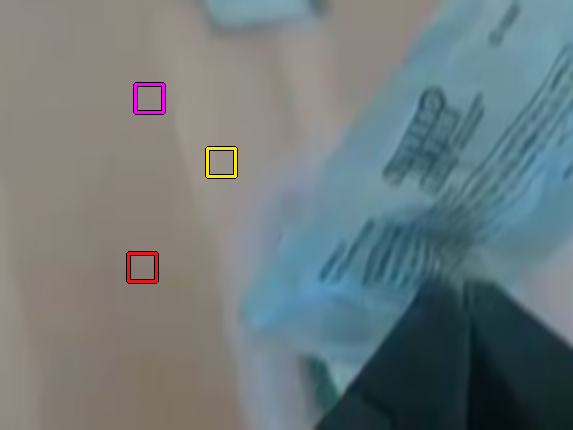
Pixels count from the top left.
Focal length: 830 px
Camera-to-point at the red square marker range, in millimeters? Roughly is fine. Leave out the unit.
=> 218
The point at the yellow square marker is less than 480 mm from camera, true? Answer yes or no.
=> yes
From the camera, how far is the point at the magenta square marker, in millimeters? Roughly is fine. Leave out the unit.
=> 223
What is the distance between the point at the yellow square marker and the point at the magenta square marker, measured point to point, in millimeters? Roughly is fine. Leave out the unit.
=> 25
